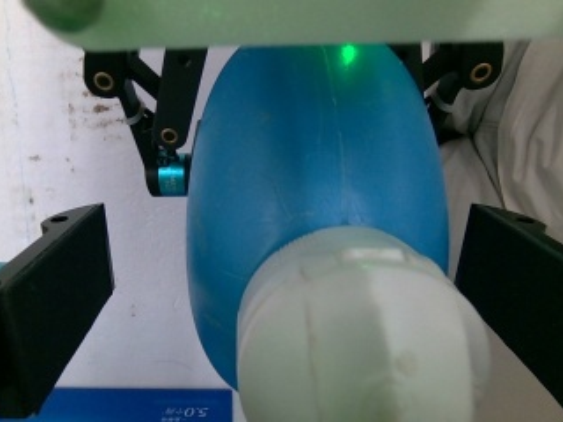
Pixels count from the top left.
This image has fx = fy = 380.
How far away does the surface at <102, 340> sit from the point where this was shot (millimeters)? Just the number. 290
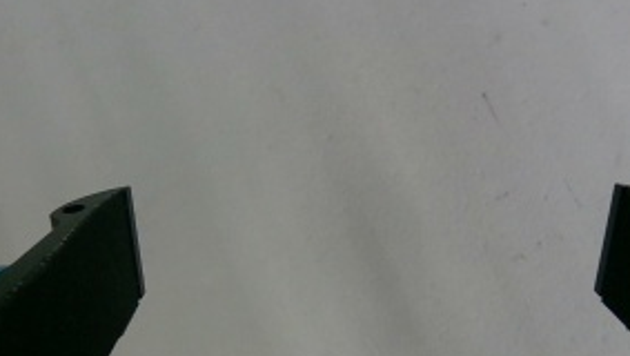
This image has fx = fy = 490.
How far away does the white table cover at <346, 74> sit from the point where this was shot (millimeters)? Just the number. 219
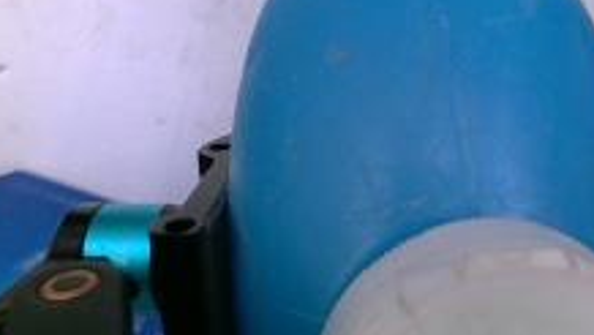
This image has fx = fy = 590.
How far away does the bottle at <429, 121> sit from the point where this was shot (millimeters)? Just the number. 76
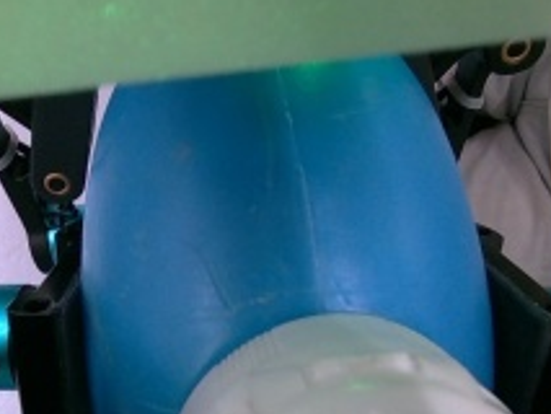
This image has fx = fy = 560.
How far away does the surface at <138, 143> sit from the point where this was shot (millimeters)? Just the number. 79
